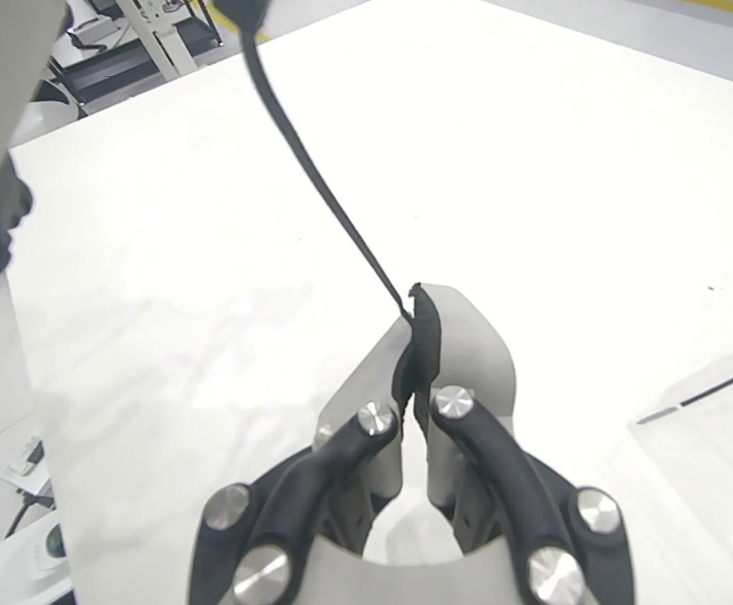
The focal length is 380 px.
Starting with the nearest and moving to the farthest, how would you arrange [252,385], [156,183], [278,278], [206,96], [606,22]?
1. [252,385]
2. [278,278]
3. [156,183]
4. [206,96]
5. [606,22]

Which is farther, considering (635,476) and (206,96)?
(206,96)

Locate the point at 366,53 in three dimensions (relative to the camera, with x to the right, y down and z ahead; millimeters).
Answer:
(6, -285, 445)

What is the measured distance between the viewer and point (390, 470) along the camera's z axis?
0.082 meters

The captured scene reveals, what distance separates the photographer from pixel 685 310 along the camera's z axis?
190 millimetres

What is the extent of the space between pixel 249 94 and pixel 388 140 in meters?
0.181

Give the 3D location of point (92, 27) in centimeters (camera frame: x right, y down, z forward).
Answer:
(-131.3, -136.9, 221.9)

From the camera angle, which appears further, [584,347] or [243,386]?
[243,386]

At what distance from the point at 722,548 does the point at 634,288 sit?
5.45 inches

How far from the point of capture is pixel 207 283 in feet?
0.988

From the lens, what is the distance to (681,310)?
0.191 metres

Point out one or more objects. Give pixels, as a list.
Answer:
- black zip tie (299, 148)

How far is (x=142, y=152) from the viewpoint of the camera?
414 mm

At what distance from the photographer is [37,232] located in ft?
1.248

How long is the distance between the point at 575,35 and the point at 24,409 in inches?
55.68

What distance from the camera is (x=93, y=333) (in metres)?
0.299

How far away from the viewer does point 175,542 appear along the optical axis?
0.667 feet

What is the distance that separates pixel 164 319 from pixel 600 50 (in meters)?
0.458
